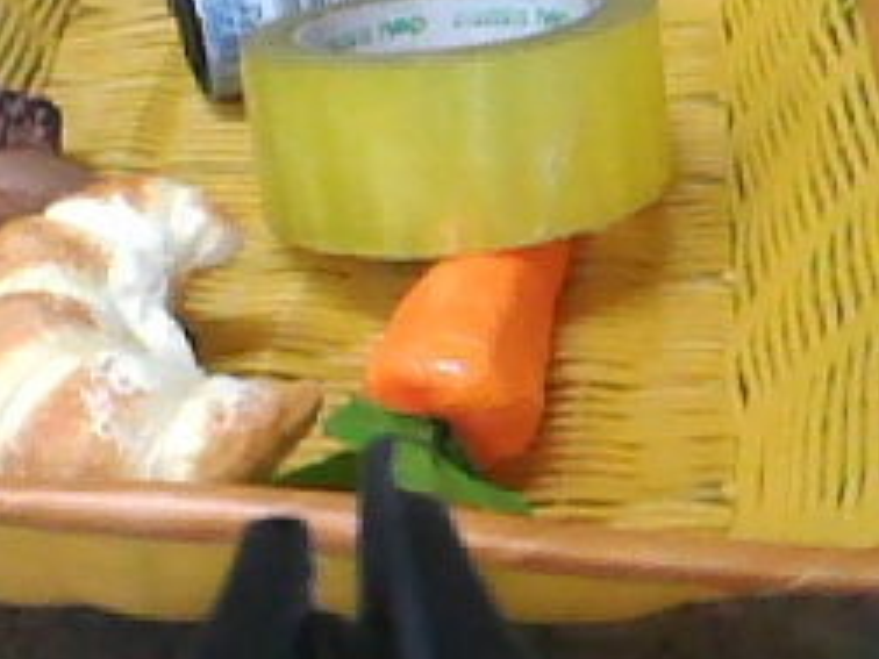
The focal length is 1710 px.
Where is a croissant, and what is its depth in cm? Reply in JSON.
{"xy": [61, 371], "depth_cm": 35.2}
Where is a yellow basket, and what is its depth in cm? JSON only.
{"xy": [772, 420], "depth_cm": 38.8}
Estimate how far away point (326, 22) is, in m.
0.469
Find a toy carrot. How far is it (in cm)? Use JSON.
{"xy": [462, 350], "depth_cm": 37.0}
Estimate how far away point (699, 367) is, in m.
0.425
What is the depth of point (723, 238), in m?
0.472
